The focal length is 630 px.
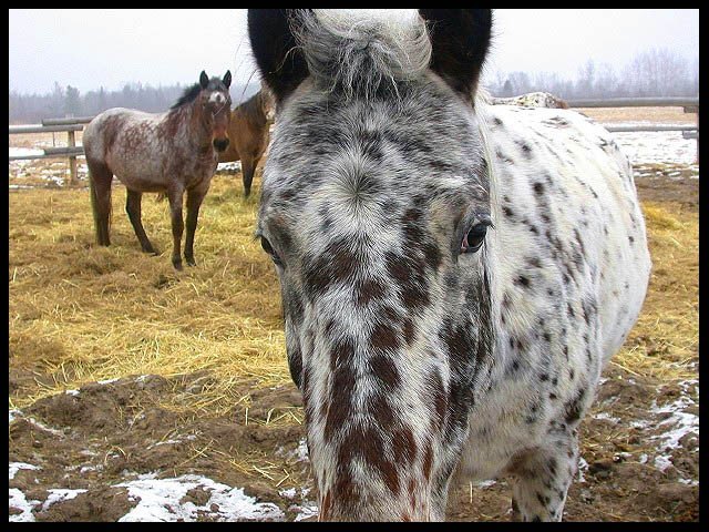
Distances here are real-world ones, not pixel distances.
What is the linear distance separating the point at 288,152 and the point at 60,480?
2799 millimetres

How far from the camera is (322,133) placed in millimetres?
1698

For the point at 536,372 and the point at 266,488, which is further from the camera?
the point at 266,488

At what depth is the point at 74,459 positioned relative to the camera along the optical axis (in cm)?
381

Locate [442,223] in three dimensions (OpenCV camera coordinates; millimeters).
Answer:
(218, -106, 1564)

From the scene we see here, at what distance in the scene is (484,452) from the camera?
2.25m

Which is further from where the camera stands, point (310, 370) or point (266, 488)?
point (266, 488)

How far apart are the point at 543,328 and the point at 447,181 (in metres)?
0.89

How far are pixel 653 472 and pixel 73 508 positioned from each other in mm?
3102

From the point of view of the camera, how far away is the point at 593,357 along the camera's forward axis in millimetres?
2488

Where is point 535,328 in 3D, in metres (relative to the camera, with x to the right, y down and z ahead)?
(0.64, 0.22, 2.22)

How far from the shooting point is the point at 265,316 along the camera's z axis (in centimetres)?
643

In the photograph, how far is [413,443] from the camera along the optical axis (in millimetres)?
1428

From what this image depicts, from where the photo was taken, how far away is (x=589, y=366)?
8.09ft

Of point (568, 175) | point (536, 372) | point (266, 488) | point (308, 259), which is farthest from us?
point (266, 488)

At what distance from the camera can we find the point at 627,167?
385 cm

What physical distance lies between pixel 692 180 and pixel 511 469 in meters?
12.1

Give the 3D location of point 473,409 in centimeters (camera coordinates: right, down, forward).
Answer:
(37, 45, 197)

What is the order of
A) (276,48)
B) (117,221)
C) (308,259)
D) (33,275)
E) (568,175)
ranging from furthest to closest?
1. (117,221)
2. (33,275)
3. (568,175)
4. (276,48)
5. (308,259)

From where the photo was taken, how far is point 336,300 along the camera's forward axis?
1.48m

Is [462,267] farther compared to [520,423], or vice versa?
[520,423]

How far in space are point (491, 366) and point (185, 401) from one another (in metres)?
3.12

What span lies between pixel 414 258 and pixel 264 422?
2989 millimetres
